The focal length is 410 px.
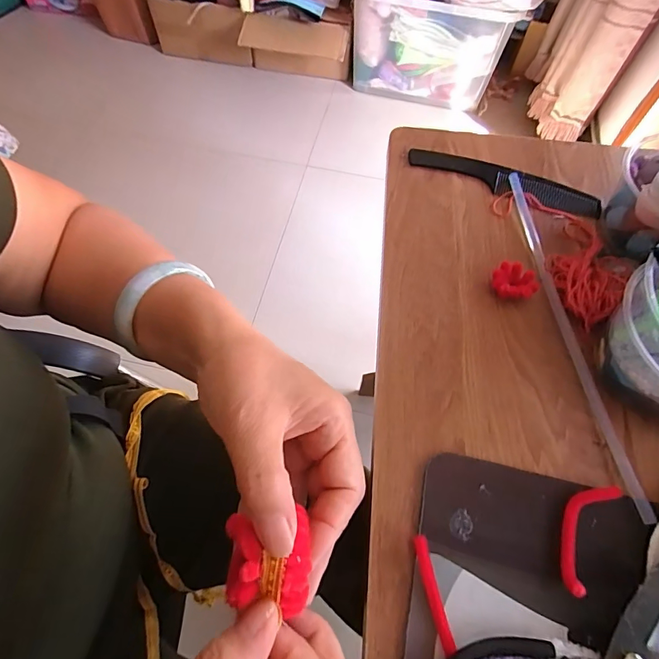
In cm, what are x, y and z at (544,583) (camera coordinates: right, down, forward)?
(12.5, 14.7, 23.8)

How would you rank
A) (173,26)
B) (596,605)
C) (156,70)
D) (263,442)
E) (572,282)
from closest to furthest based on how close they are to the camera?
(263,442) < (596,605) < (572,282) < (173,26) < (156,70)

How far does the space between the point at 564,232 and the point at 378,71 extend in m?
1.329

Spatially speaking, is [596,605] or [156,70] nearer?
[596,605]

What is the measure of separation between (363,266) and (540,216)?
3.516 ft

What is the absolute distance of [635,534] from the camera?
25.0 cm

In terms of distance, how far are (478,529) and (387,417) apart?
0.286 feet

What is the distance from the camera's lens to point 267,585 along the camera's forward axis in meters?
0.169

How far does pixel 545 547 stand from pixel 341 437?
0.155 metres

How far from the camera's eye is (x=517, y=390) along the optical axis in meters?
0.299

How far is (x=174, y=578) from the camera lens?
0.371 m

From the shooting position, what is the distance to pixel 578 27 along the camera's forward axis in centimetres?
117.3

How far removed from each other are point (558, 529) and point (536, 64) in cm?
166.4

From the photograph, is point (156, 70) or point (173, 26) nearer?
point (173, 26)

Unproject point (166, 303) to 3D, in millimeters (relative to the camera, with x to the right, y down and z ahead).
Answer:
(-96, -16, 243)

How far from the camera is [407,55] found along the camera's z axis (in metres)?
1.356

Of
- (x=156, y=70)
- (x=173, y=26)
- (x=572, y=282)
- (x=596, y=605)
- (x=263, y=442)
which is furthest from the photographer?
(x=156, y=70)

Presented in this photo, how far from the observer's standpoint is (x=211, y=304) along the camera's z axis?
234 millimetres

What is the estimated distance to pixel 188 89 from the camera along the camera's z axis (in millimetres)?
1633

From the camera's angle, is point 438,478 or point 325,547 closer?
point 325,547

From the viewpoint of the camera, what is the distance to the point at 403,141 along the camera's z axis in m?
0.406

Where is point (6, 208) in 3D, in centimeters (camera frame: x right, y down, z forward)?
(-18.8, -7.1, 23.9)

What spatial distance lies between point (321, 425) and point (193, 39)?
1.776 metres
